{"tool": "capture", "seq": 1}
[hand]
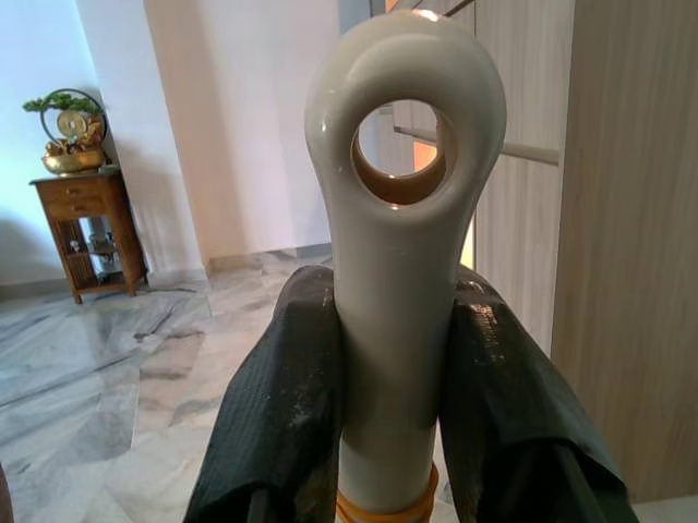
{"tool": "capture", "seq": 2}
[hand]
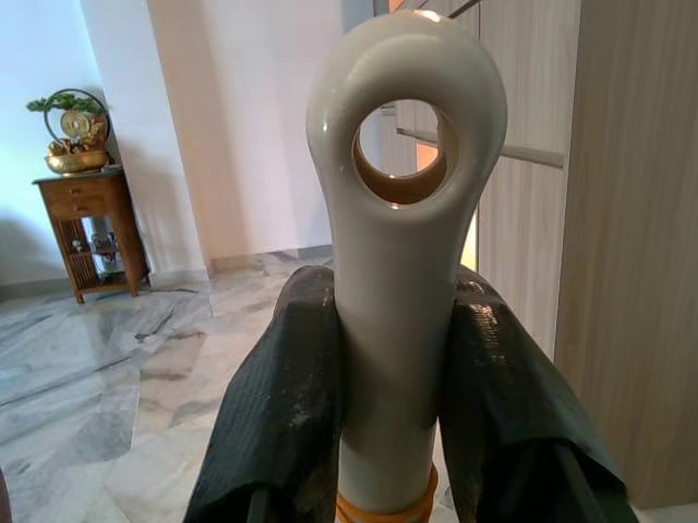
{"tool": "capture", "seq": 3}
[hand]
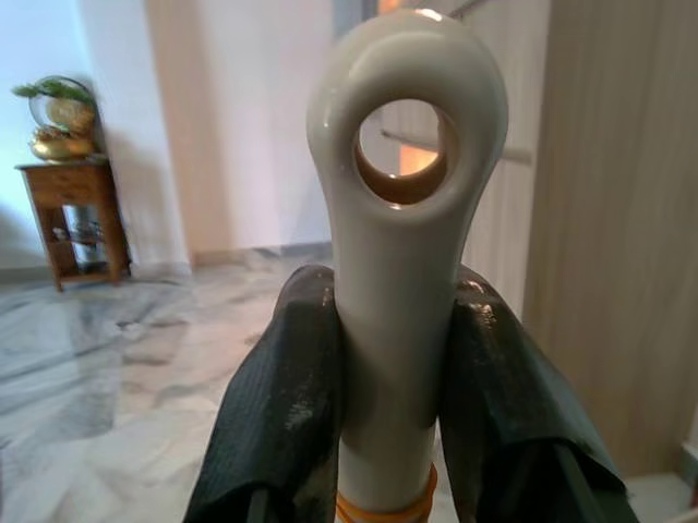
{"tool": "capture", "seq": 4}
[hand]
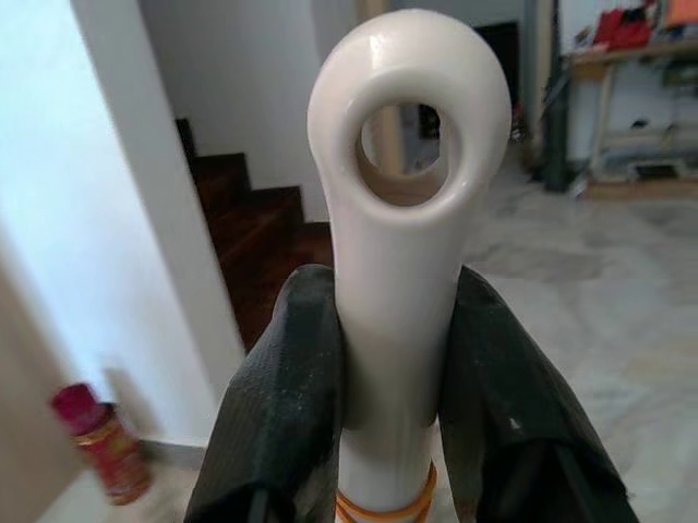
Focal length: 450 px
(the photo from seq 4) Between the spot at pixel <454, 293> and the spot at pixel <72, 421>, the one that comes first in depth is the spot at pixel <454, 293>.
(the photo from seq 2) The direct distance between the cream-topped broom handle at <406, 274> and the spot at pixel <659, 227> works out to 83.9 cm.
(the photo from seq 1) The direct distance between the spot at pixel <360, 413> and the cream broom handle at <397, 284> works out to 2.6 cm.
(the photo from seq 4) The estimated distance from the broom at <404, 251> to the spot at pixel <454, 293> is 1.5 cm.
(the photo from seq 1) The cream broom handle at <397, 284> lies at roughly 6.6 cm from the camera.
